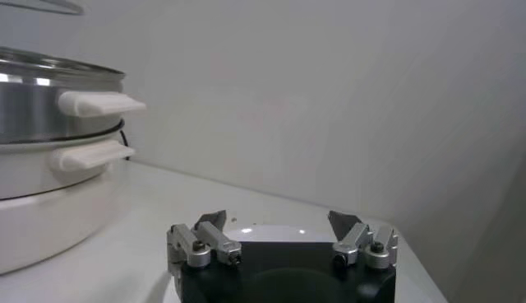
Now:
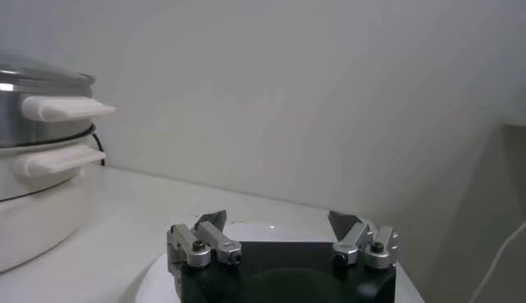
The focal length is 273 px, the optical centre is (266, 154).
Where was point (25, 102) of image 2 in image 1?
[62, 97]
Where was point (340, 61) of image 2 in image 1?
[370, 59]
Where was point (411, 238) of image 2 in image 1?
[439, 245]
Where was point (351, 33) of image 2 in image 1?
[383, 29]
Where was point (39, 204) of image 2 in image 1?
[70, 198]
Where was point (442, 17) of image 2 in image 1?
[484, 12]
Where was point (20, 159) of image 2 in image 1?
[56, 153]
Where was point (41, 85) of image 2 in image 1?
[76, 80]
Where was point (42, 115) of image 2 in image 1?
[77, 111]
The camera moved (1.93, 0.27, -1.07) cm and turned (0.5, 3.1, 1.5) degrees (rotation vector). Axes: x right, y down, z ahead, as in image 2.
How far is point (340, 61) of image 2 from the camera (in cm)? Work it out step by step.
In image 1: (370, 59)
Lens distortion: small
Without the rotation = (370, 59) rotated by (-0.5, -3.1, -1.5) degrees = (351, 61)
Parallax in x = 351 − 340 = 11 px
Pixels from centre = 351 − 266 = 85 px
Depth = (focal length × move right − pixels from centre × move ahead) ÷ parallax = (273 × 1.93 − 85 × (-1.07)) ÷ 11 = (526.89 − (-90.95)) ÷ 11 = 617.84 ÷ 11 = 56.2 cm
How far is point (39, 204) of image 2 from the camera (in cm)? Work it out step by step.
In image 1: (70, 198)
Lens distortion: small
Without the rotation = (70, 198) rotated by (-0.5, -3.1, -1.5) degrees = (48, 208)
Parallax in x = 48 − 39 = 9 px, too small to triangulate
Depth by eye ≈ 31.2 cm
